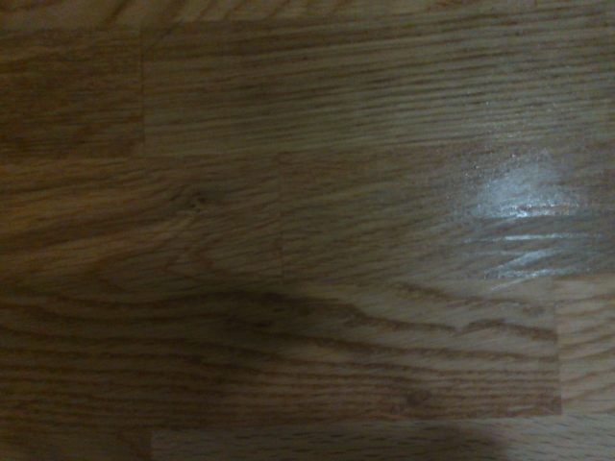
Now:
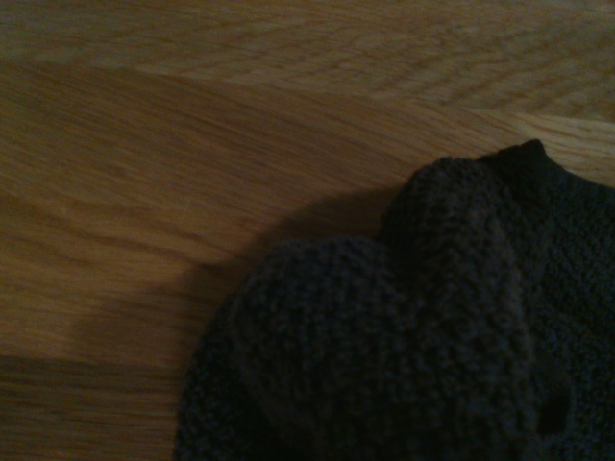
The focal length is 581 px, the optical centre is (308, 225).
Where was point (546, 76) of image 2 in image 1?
out of view
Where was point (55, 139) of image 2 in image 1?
out of view
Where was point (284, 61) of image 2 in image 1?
out of view
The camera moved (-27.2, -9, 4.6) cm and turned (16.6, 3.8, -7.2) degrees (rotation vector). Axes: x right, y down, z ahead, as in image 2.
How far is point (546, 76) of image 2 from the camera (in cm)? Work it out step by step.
In image 1: out of view, so can't triangulate
Depth ≈ 22.2 cm
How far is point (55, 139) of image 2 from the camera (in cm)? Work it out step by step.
In image 1: out of view, so can't triangulate
Depth ≈ 19.8 cm
